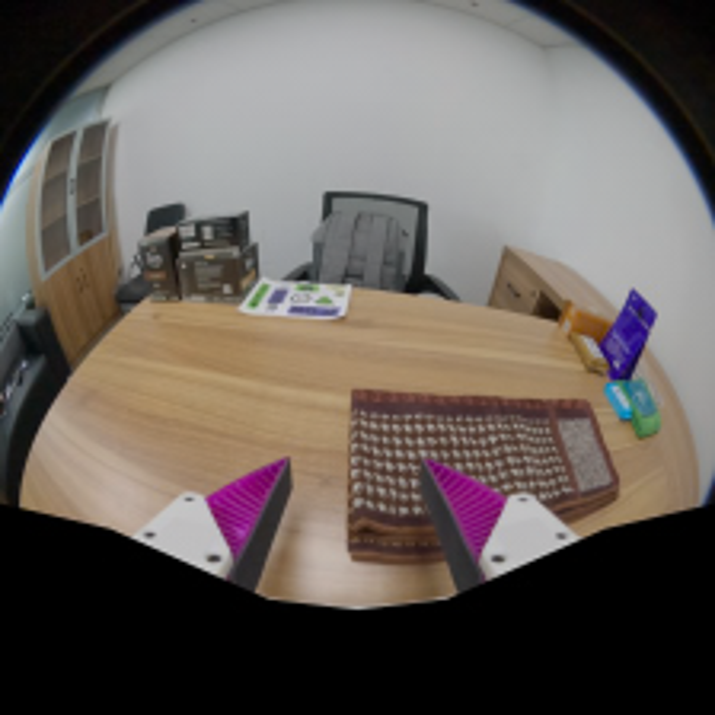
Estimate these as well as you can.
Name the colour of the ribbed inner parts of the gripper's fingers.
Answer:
Magenta
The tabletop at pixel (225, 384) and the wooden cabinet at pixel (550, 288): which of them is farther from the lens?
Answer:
The wooden cabinet
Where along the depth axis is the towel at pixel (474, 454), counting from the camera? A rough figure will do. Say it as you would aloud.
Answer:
Two hundred fifty-eight millimetres
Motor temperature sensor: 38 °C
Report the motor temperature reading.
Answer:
The motor temperature is 38 °C.
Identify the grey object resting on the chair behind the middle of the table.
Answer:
A backpack
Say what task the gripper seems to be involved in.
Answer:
Handling or folding a patterned cloth
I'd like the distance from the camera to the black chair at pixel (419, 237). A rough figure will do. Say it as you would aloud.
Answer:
Nine hundred eighty-two millimetres
